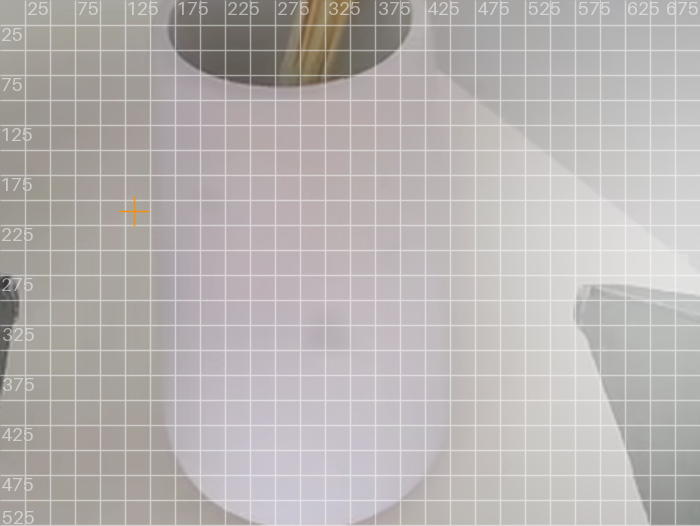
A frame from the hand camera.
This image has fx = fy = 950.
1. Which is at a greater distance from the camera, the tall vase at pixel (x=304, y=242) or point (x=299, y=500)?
Point (x=299, y=500).
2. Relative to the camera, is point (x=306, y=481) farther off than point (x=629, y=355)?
Yes.
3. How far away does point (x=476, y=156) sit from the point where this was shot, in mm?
The camera is 373 millimetres from point (x=476, y=156).
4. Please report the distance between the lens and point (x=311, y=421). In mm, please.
Depth: 232 millimetres.
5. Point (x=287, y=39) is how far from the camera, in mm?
219 millimetres or so.
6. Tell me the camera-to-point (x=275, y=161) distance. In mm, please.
Its depth is about 186 millimetres.
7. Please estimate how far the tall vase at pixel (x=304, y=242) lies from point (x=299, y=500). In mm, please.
~86 millimetres
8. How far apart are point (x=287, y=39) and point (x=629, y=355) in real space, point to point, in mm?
Somewhere around 140 millimetres.
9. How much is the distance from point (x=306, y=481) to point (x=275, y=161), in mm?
Straight line: 97 millimetres.
